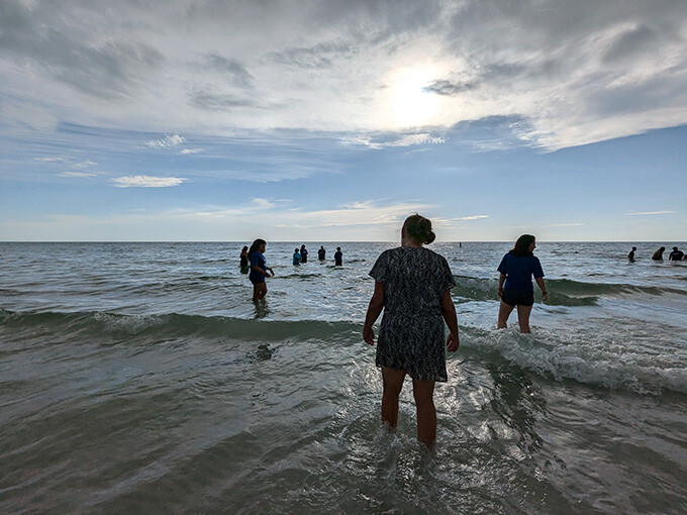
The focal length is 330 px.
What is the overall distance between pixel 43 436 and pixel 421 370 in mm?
4048

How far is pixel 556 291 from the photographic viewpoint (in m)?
15.3

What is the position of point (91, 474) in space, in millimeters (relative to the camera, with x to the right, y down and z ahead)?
(-2259, 1942, 2938)

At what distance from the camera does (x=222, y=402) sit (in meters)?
4.32

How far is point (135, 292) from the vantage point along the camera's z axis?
45.9ft

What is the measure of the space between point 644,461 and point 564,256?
54.5 meters

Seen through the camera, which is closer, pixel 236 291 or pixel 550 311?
pixel 550 311

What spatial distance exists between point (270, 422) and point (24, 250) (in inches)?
3892

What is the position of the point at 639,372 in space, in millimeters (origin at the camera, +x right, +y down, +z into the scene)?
(4484, 1740, 4973)

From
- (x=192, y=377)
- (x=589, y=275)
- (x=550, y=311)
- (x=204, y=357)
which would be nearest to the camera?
(x=192, y=377)

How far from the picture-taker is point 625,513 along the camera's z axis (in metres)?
2.49

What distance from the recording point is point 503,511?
2.51m

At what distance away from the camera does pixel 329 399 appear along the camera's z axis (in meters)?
4.40

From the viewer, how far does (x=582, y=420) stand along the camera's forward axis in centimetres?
387

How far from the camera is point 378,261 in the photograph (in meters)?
3.15

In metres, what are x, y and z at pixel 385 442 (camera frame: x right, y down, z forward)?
(0.43, 1.88, 3.33)

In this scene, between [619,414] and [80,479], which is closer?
[80,479]

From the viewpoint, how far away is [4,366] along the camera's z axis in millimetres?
5594

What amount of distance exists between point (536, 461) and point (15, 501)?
14.6 feet

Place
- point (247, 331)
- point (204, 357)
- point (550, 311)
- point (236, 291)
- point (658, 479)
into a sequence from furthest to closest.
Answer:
point (236, 291), point (550, 311), point (247, 331), point (204, 357), point (658, 479)

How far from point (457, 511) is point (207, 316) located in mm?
7896

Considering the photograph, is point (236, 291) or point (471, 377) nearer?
point (471, 377)

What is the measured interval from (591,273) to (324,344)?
2517 centimetres
